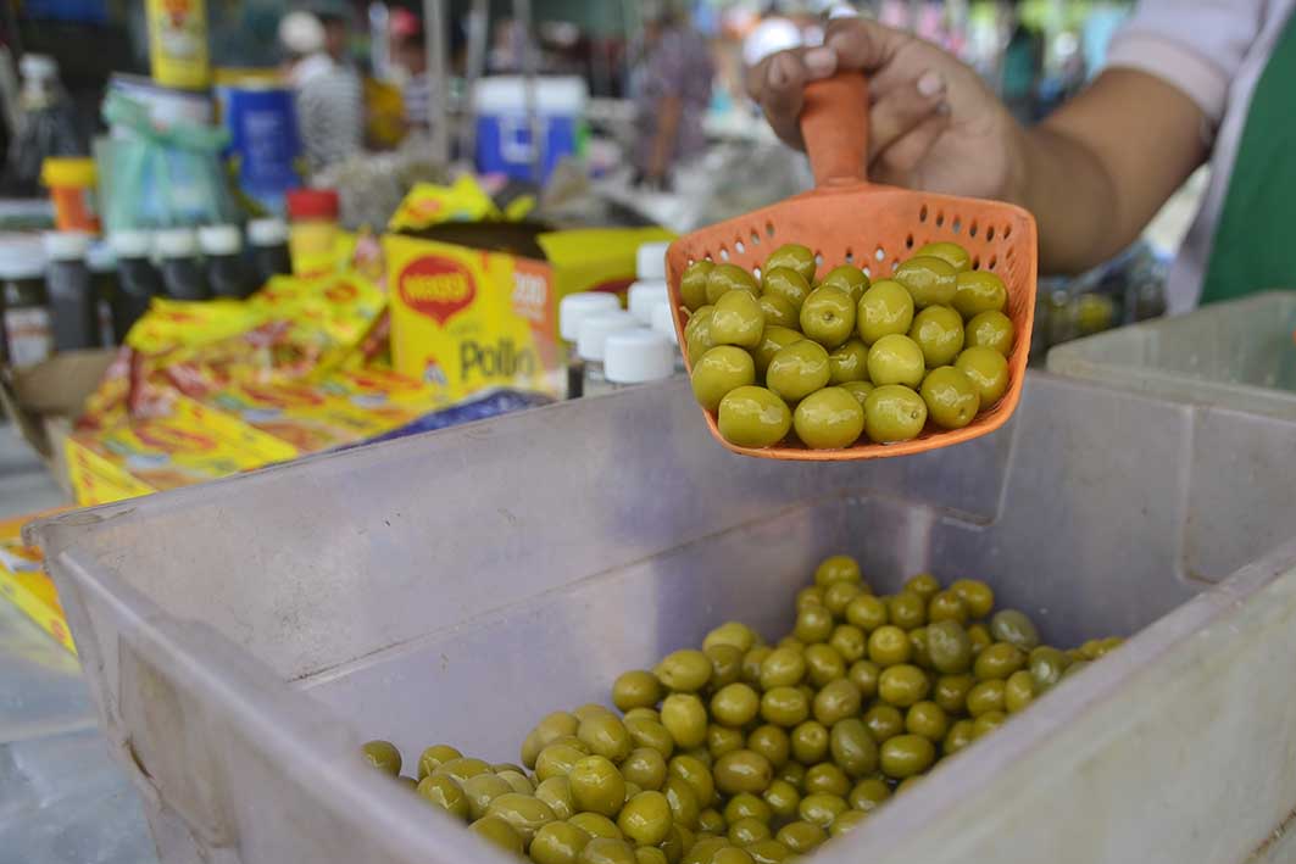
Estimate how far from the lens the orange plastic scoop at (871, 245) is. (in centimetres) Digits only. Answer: 58.1
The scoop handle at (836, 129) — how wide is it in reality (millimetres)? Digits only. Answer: 27
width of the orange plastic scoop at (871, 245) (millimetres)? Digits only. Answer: 122
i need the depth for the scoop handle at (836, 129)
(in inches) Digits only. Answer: 24.2
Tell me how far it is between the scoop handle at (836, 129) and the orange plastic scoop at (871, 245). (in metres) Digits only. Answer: 0.064
